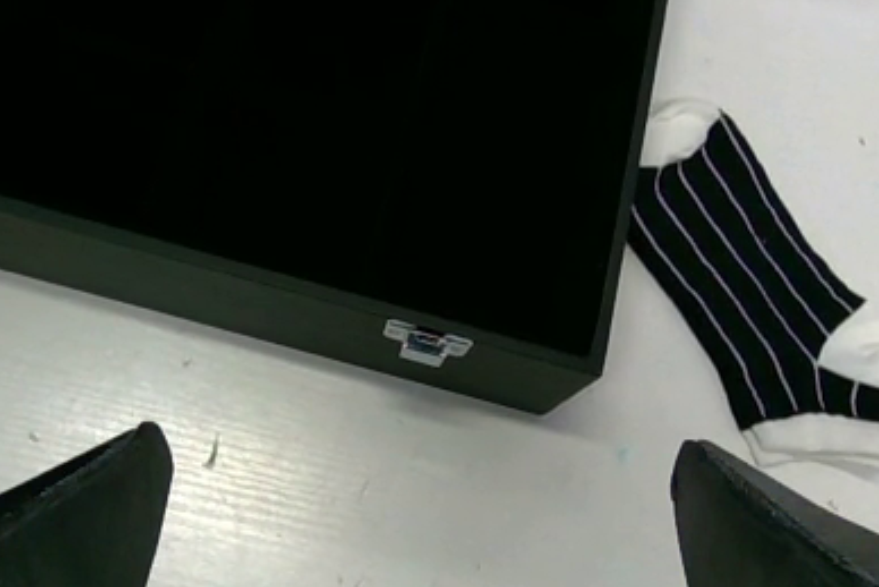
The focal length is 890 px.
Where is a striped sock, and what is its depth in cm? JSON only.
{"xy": [823, 379], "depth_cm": 41.5}
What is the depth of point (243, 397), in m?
0.370
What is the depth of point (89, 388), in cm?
36.0
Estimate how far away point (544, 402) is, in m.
0.368
